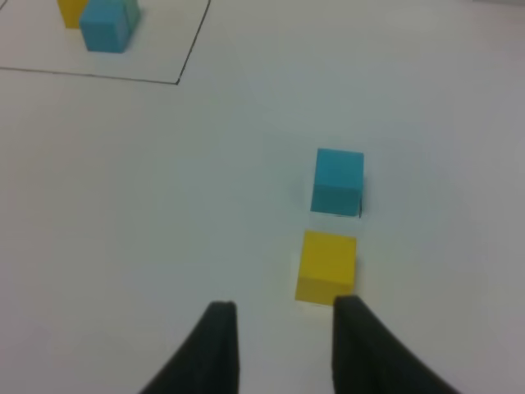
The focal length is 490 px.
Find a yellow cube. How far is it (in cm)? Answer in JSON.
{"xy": [326, 267], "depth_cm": 36.3}
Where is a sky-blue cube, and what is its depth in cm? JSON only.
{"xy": [337, 180], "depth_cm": 41.1}
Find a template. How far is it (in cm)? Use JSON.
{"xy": [152, 57], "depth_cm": 58.7}
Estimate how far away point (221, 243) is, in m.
0.421
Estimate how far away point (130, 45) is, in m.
0.603
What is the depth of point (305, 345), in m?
0.363
